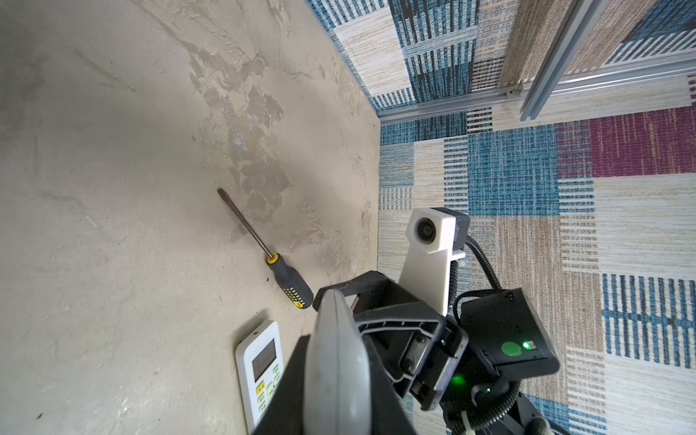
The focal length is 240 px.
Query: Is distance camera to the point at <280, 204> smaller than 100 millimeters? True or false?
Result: False.
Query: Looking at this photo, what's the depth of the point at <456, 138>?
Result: 701 millimeters.
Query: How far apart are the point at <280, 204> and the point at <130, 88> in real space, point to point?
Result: 181 millimeters.
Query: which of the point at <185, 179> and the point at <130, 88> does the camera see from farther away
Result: The point at <185, 179>.
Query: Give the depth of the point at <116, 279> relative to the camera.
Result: 164 millimeters.
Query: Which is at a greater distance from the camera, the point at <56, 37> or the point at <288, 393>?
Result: The point at <56, 37>.
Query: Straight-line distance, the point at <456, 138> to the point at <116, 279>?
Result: 770 millimeters.
